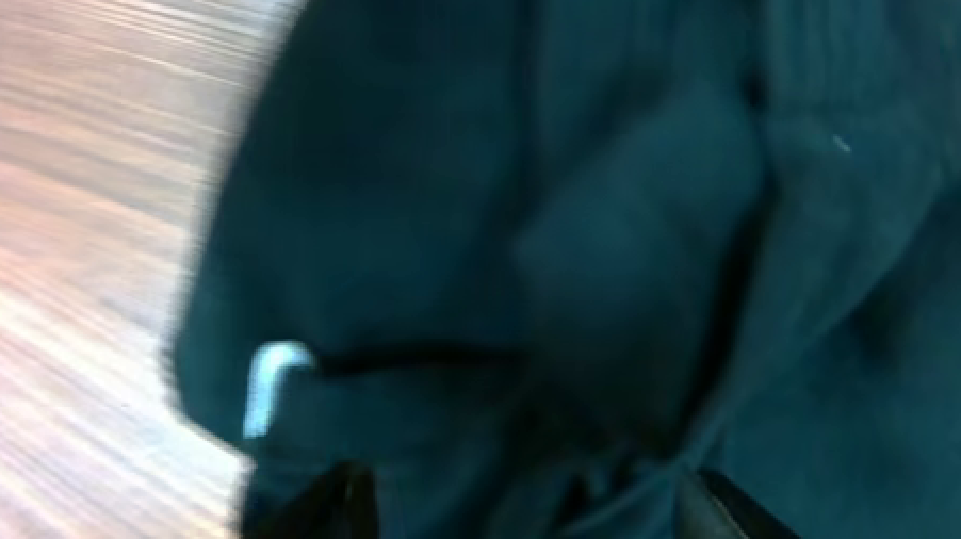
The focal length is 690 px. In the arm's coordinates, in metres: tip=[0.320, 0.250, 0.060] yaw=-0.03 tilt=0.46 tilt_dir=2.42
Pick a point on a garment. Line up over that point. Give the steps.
Garment: pixel (832, 269)
Spot straight below the gripper: (634, 352)
Offset right in the image ≈ 0.040 m
Offset up in the image ≈ 0.025 m
Image right, in the arm's axes = (cos(yaw), sin(yaw)) = (cos(-0.03), sin(-0.03)) = (1.000, -0.030)
Image up, in the arm's axes = (-sin(yaw), cos(yaw)) = (0.030, 1.000)
Move = offset right · image right + offset up · image up = 0.040 · (1.000, -0.030) + 0.025 · (0.030, 1.000) = (0.041, 0.024) m
New position = tip + move = (0.320, 0.250) + (0.041, 0.024) = (0.361, 0.274) m
Length of the move = √(0.041² + 0.024²) = 0.048 m
Lined up before moving (within 0.02 m)? 0.048 ≥ 0.02, so no
